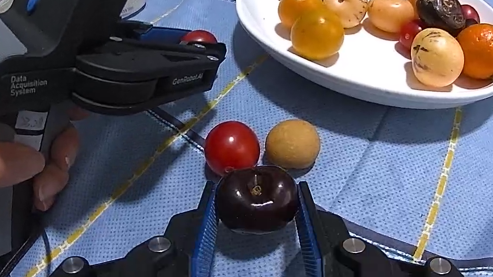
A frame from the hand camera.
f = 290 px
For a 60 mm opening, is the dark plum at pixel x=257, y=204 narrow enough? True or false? true
